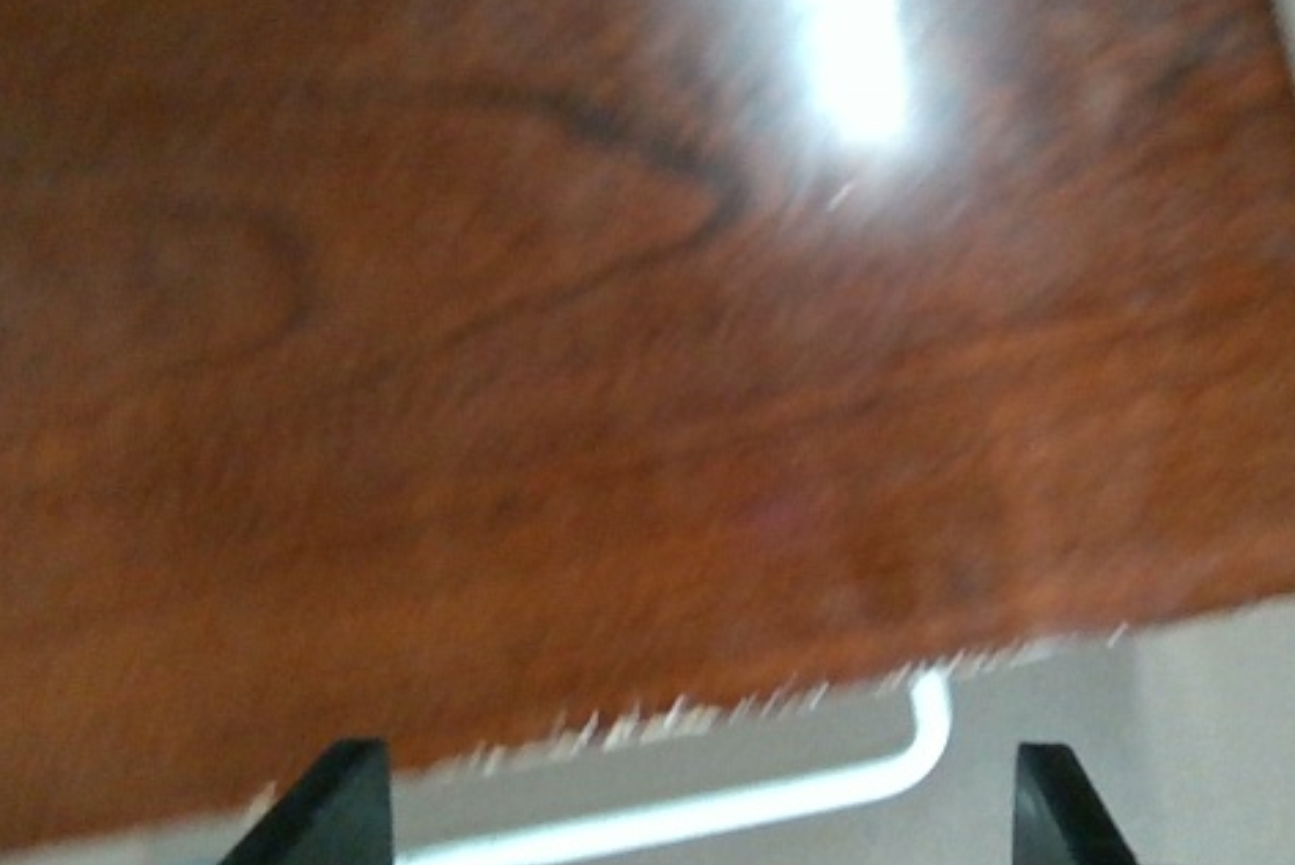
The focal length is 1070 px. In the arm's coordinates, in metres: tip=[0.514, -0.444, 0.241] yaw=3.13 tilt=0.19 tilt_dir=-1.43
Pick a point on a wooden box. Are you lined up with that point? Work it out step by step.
Wooden box: pixel (599, 221)
Where the gripper would land: (721, 741)
Gap right in the image ≈ -0.022 m
Gap up in the image ≈ 0.102 m
Image right, in the arm's axes = (cos(yaw), sin(yaw)) = (cos(3.13), sin(3.13)) = (-1.000, 0.012)
Image up, in the arm's axes = (-sin(yaw), cos(yaw)) = (-0.012, -1.000)
Move = gap right * image right + gap up * image up = -0.022 * (-1.000, 0.012) + 0.102 * (-0.012, -1.000) = (0.021, -0.102) m
Goal = tip + move = (0.514, -0.444) + (0.021, -0.102) = (0.535, -0.546) m
Distance to move = sqrt(0.021^2 + (-0.102)^2) = 0.104 m
Lined up (within 0.02 m)? 0.104 >= 0.02, so no
